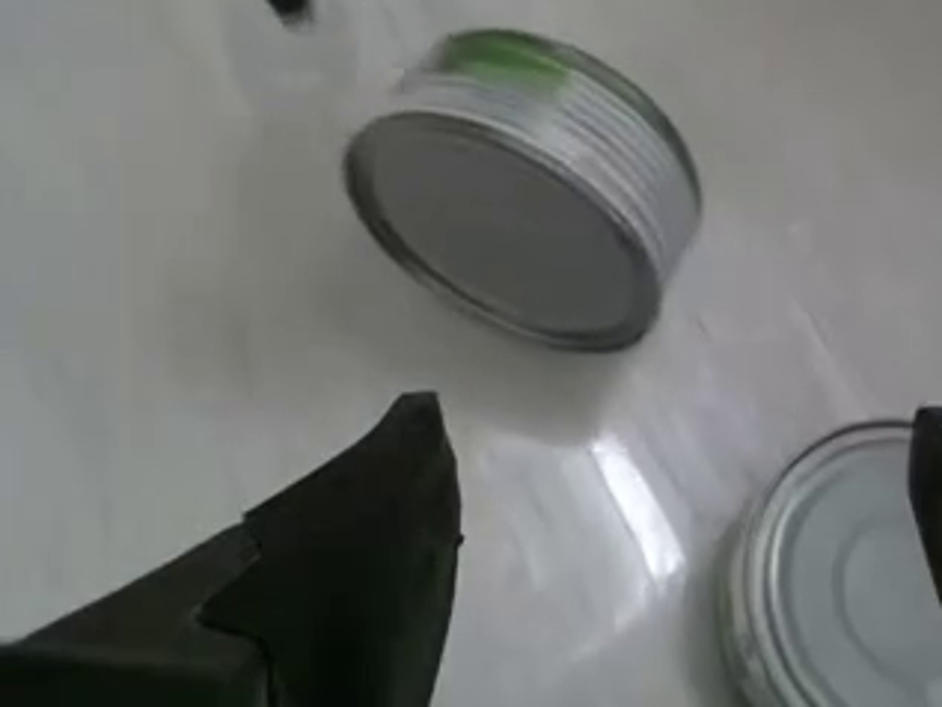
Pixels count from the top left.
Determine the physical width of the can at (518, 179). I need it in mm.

74 mm.

